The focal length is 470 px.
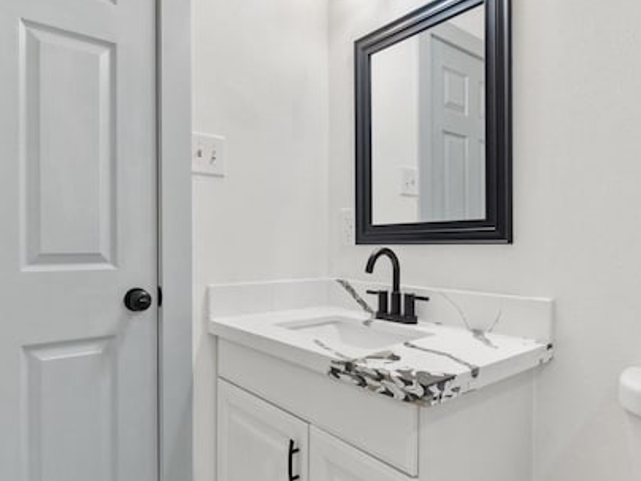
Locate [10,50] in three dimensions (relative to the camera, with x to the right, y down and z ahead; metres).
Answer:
(-0.68, -0.42, 1.03)

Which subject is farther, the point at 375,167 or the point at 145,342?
the point at 375,167

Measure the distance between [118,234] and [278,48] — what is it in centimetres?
79

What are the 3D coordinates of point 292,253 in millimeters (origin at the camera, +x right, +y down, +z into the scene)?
(-92, 44, 1541)

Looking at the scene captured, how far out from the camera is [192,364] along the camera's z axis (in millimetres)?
1300

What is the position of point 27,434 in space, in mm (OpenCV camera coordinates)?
(-668, 442, 1045)

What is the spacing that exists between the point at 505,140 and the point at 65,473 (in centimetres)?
132

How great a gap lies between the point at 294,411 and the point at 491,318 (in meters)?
0.53

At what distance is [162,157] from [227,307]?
46 centimetres

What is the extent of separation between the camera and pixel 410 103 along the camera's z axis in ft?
4.57

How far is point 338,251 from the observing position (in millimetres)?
1599

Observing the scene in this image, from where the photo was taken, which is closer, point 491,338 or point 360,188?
point 491,338

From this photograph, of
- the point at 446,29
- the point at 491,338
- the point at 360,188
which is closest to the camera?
the point at 491,338

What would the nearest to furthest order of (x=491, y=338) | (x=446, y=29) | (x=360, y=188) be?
(x=491, y=338)
(x=446, y=29)
(x=360, y=188)

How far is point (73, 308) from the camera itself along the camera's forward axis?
3.61ft

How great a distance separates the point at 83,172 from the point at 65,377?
19.3 inches

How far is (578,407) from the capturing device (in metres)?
1.01

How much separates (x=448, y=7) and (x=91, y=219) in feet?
3.52

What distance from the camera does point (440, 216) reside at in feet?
4.27

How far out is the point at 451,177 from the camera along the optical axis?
1277mm

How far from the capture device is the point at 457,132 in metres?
1.26

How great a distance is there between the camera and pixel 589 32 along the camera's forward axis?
3.31 feet

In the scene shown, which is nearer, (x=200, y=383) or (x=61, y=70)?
(x=61, y=70)
